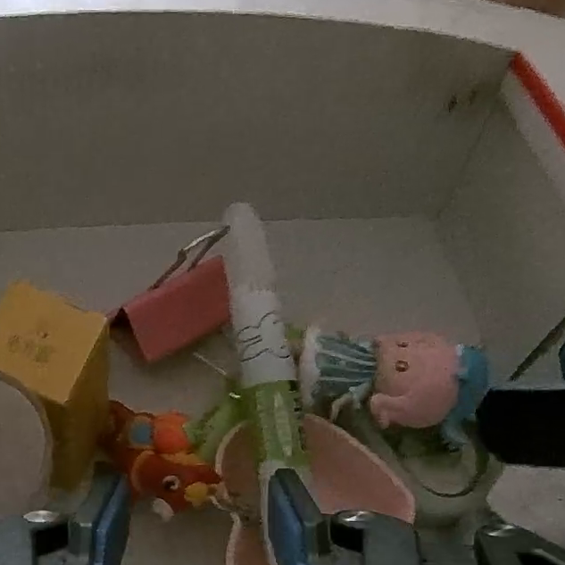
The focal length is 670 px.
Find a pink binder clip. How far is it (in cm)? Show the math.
Pixel: (188, 304)
Edge pixels: (165, 271), (219, 329)
Size in the image = sqrt((219 - 165)^2 + (329 - 271)^2) = 79 px
Actual size: about 3.0 cm
Distance = focal length * actual size / size in the image = 670 * 3.0 / 79 = 25.4 cm
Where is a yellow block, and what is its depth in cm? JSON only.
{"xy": [39, 340], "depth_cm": 17.9}
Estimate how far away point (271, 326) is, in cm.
22.4
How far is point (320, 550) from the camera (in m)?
0.12
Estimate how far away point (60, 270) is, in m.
0.28
